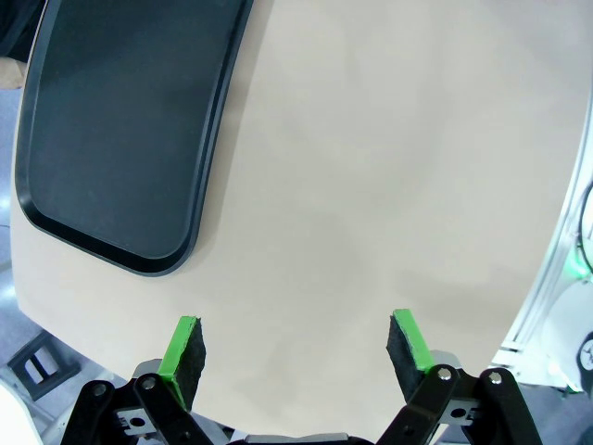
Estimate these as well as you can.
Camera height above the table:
10 inches
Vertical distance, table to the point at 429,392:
8 inches
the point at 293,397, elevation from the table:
0 inches
